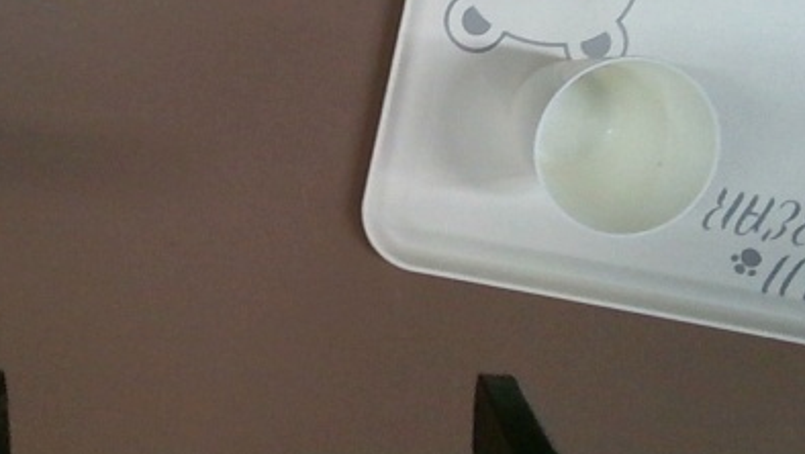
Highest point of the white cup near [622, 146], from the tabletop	3.5 cm
